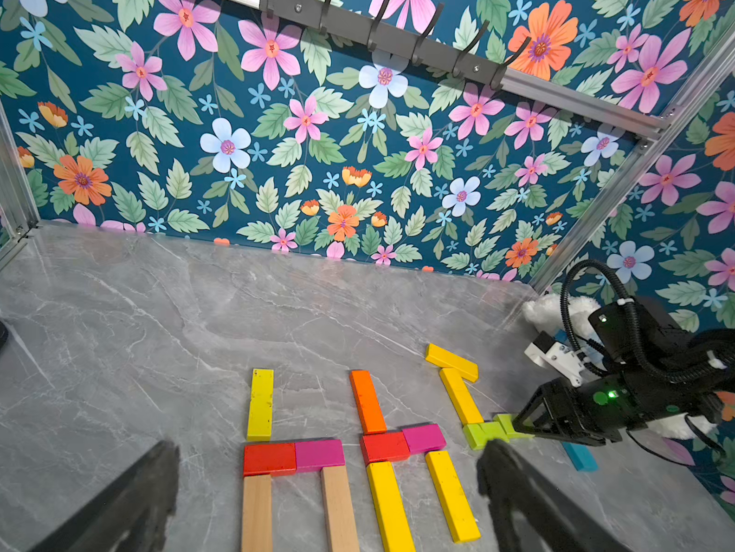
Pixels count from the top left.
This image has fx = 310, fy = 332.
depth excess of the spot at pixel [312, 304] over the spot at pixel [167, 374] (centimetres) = 18.8
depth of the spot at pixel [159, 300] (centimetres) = 46.8
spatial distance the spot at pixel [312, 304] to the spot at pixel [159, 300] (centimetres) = 25.4
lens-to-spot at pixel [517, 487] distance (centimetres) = 8.3
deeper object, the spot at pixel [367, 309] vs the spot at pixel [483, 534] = spot at pixel [367, 309]
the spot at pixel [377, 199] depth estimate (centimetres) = 66.3
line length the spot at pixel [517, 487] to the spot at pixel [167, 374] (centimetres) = 43.8
